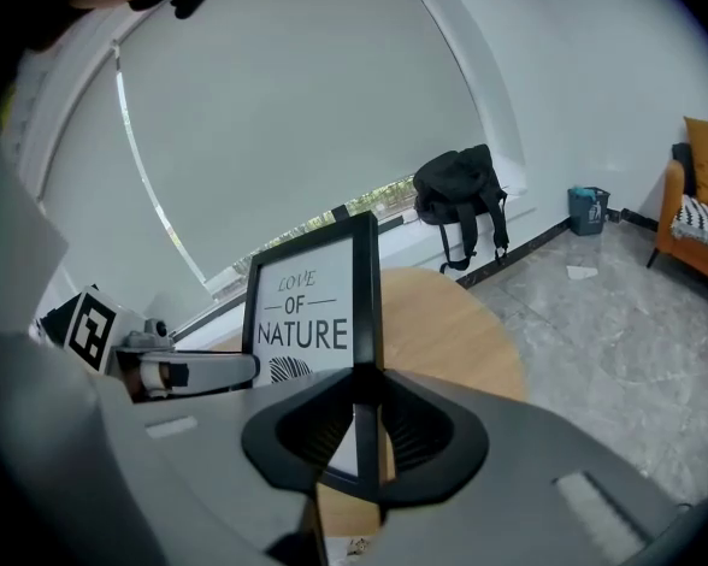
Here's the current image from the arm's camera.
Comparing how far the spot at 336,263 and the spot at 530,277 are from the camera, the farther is the spot at 530,277.
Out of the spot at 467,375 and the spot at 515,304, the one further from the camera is the spot at 515,304.
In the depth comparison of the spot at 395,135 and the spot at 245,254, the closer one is the spot at 395,135.
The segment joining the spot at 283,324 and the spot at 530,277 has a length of 113.3 cm.
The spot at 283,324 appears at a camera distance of 15.4 cm.
